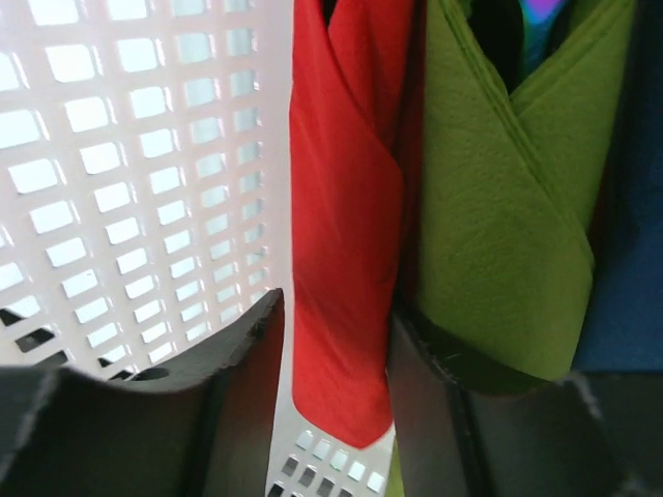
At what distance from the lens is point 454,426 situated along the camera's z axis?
63mm

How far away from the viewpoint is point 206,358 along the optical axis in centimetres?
8.5

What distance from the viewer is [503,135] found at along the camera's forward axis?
3.04 inches

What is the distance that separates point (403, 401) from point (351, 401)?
4.2 centimetres

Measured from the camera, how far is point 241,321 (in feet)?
0.36

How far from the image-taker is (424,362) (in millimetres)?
84

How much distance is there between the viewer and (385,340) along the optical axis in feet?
0.42

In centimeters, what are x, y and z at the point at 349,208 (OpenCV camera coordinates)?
(0.3, -1.1, 10.1)

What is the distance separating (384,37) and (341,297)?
0.239ft

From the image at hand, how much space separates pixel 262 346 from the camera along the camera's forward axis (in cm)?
10.9

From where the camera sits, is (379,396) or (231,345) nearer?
(231,345)

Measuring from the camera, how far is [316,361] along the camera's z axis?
0.15m

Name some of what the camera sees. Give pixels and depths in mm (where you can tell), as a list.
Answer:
- green napkin roll (497, 207): 85 mm
- paper napkin (342, 207): 101 mm
- white basket (104, 155)

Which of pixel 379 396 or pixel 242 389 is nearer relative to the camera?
pixel 242 389

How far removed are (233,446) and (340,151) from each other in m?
0.07

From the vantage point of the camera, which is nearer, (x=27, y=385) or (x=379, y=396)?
(x=27, y=385)

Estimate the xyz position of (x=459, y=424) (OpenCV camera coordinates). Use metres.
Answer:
(0.018, 0.026, 0.060)
